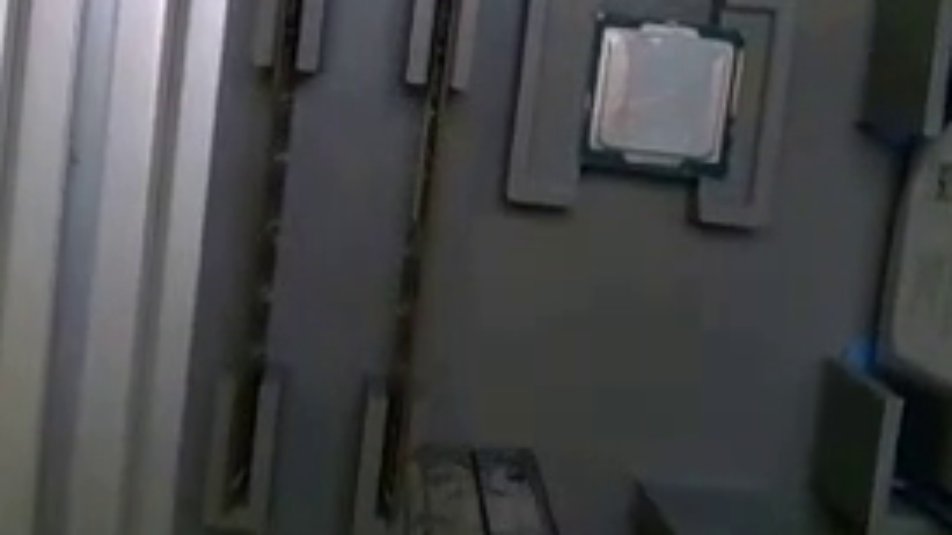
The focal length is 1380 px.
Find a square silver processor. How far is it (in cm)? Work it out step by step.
Location: (665, 81)
Opposite edges: (654, 164), (673, 26)
Size in pixels = sqrt((673 - 654)^2 + (164 - 26)^2) = 139 px
Real size: about 3.3 cm
Depth = focal length * real size / size in pixels = 1380 * 3.3 / 139 = 32.8 cm
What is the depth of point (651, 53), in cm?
33.0
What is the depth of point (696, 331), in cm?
34.5
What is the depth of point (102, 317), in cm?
35.0
